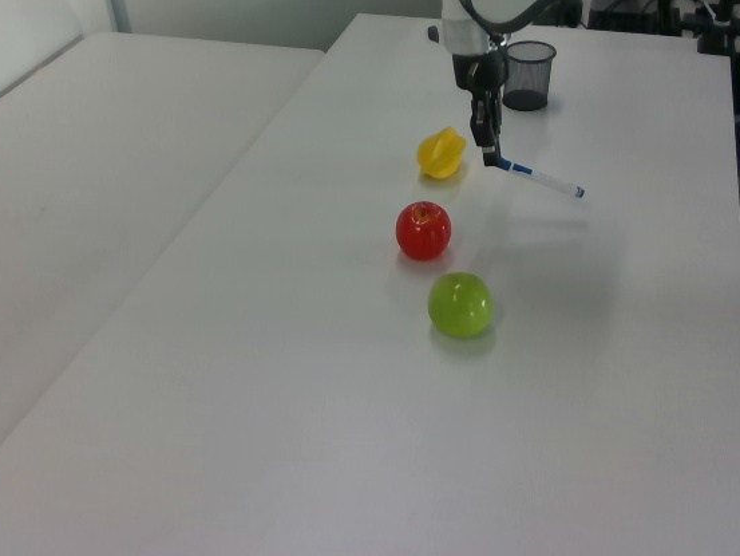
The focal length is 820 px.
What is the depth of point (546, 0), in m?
0.921
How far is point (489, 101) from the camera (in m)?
1.125
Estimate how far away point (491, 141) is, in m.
1.143
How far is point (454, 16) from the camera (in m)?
1.072
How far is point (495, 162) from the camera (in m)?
1.189
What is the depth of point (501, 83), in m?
1.115
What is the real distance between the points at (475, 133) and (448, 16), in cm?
16.3
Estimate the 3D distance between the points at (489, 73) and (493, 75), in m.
0.007
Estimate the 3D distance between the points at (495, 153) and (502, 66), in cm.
13.5
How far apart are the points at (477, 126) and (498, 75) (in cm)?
7.4
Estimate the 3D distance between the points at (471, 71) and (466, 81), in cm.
1.7
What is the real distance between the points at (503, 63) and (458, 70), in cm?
6.1
